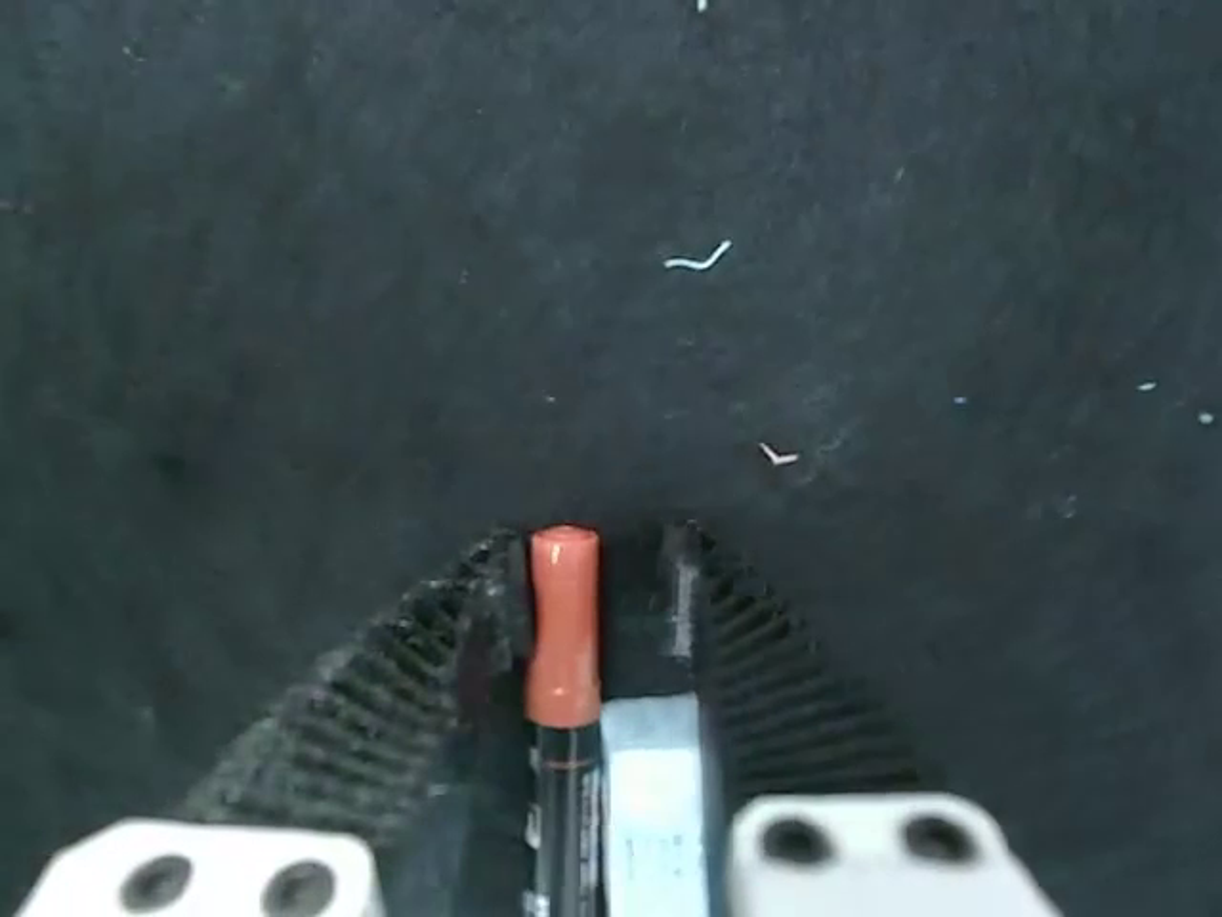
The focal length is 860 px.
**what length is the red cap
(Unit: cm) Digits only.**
2.7

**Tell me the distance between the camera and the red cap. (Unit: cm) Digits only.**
11.6

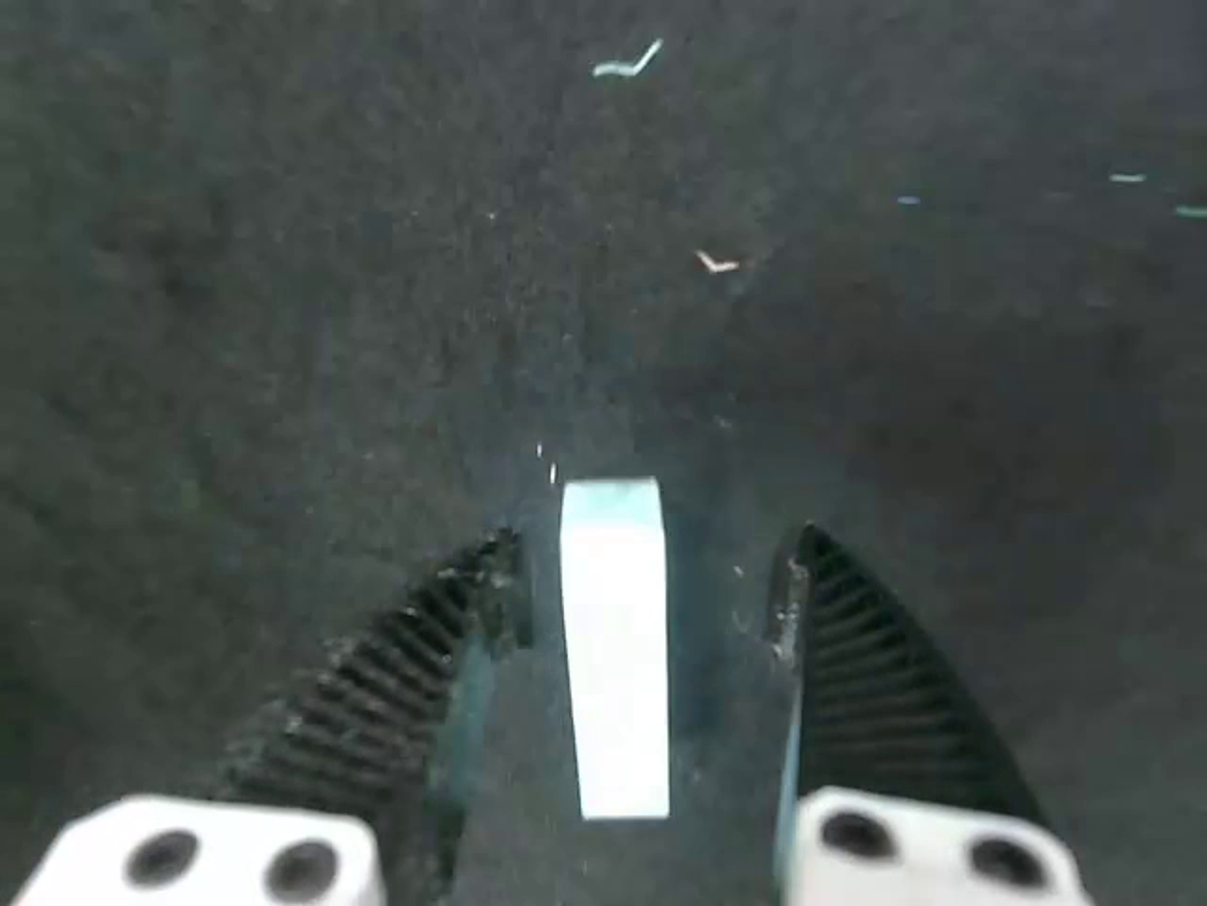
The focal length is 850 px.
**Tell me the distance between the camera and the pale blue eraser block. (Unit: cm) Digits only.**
14.4

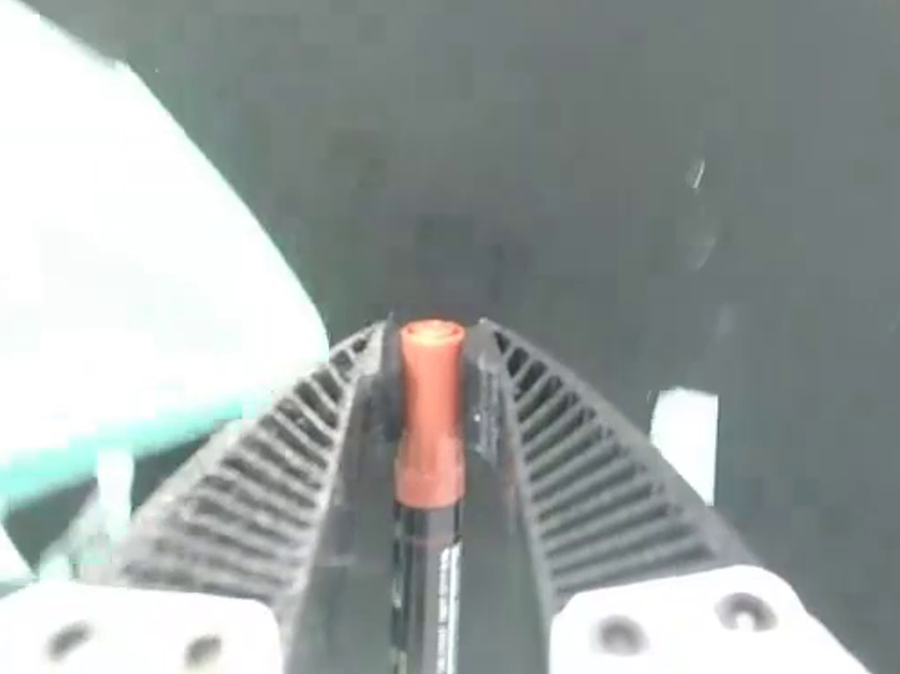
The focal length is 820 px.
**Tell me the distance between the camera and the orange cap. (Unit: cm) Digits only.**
13.5

